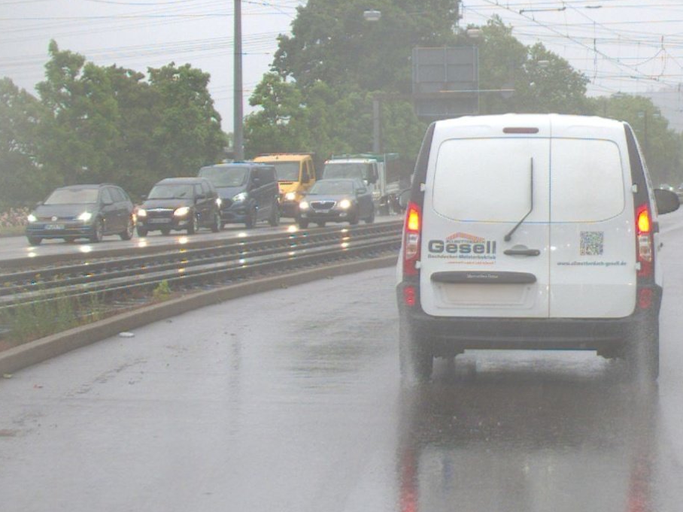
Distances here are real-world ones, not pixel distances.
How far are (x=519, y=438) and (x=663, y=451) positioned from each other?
36.1 inches

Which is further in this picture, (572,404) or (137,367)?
(137,367)

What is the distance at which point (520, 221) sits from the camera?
16228mm

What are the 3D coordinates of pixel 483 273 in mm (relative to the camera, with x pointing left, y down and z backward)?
(-893, 107, -16270)

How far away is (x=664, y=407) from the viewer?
51.8 feet

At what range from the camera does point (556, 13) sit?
53.1 feet

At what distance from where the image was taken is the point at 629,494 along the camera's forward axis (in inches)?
636

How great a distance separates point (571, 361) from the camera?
53.3 ft

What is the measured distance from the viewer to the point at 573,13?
52.9ft

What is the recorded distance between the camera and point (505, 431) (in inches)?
645

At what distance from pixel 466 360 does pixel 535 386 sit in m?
0.47

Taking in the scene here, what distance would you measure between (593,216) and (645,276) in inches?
19.6

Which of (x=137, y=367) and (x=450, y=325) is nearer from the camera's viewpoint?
(x=450, y=325)

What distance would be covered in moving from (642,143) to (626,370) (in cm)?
145

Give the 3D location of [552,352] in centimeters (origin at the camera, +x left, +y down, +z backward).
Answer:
(-132, 60, -1616)

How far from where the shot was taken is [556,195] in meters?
16.2

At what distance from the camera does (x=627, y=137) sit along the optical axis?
16.2 meters

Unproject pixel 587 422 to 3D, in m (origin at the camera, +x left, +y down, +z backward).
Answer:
(-1.54, 1.04, -16.17)

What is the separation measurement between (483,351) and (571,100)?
1674 millimetres

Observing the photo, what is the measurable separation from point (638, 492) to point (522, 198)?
198cm
